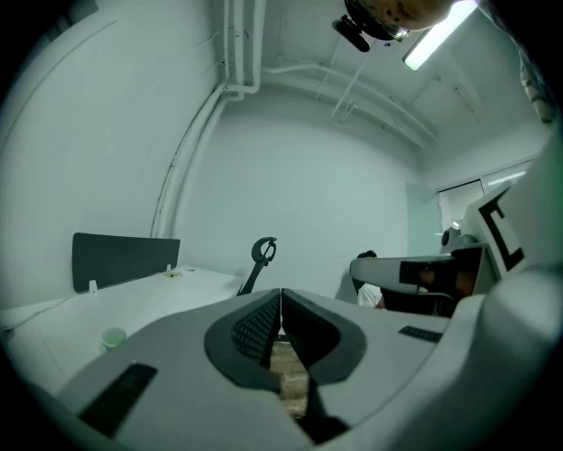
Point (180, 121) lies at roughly 0.76 m from the camera.
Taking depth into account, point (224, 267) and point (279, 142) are 1.50 m apart.
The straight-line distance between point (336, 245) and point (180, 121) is 1.92 m.
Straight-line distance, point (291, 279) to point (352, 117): 2.68 m.
